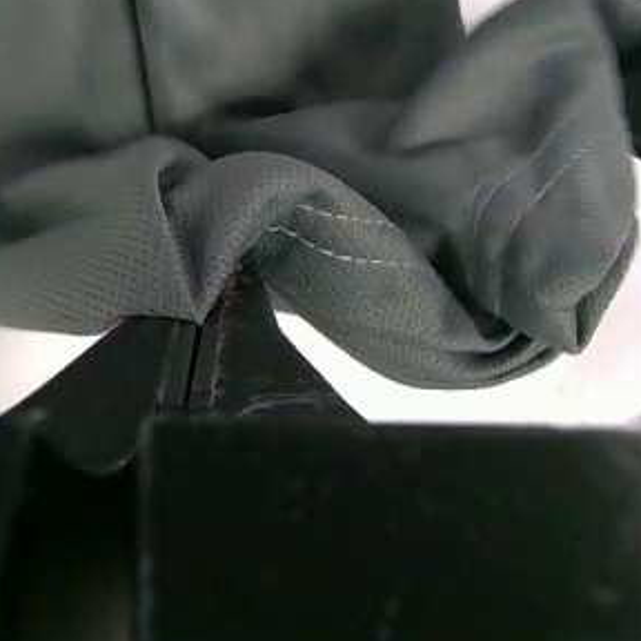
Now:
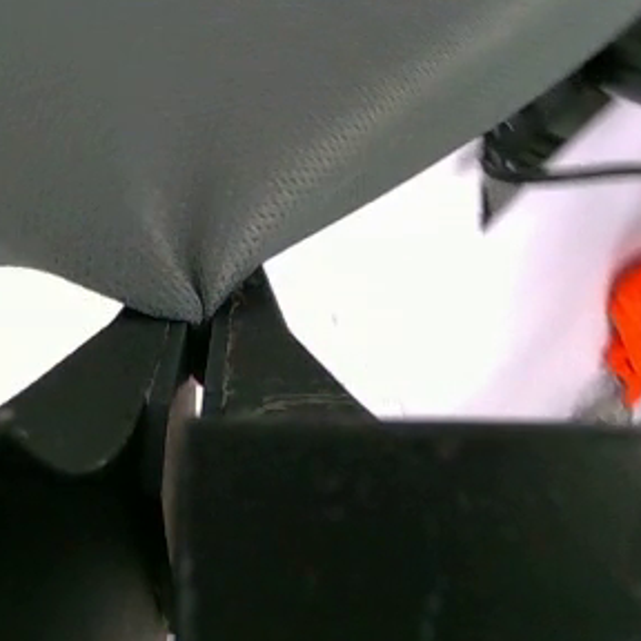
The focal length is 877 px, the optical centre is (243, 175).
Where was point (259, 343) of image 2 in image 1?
on the gripper
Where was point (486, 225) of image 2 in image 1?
hidden
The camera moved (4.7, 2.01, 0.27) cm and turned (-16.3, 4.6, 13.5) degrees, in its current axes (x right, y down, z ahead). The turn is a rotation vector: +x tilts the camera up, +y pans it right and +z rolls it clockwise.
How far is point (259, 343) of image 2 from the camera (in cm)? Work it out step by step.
Same point in image 1: it moves with the camera, so can't triangulate
Depth by eye ≈ 10.1 cm
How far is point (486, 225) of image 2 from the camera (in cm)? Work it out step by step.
Same point in image 1: hidden, so can't triangulate
Depth by eye ≈ 52.6 cm
